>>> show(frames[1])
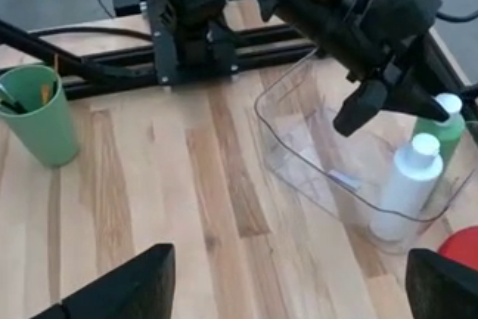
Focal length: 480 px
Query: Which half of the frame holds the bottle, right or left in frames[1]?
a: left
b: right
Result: b
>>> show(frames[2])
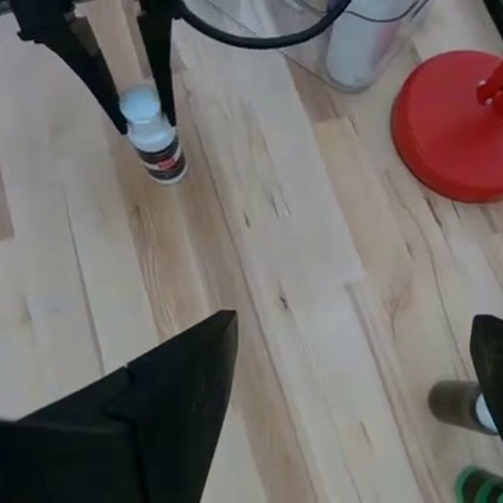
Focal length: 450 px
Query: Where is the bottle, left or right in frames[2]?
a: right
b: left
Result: b
